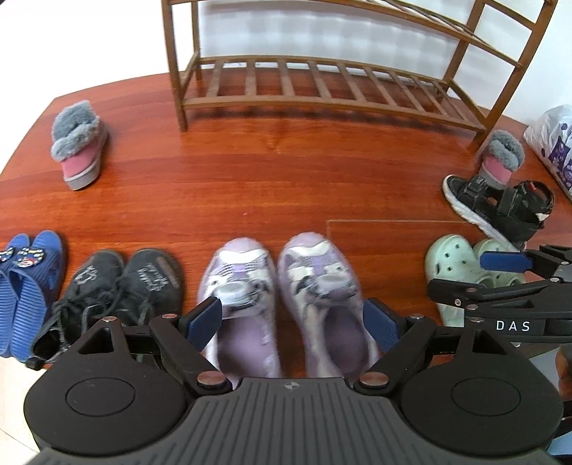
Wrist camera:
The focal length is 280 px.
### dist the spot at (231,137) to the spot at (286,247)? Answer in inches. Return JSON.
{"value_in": 9.9}

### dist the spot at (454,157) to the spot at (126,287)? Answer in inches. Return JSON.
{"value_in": 24.5}

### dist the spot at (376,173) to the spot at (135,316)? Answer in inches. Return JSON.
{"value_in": 15.8}

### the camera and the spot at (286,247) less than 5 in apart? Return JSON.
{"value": false}

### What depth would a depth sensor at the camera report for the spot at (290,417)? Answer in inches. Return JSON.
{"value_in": 1.9}

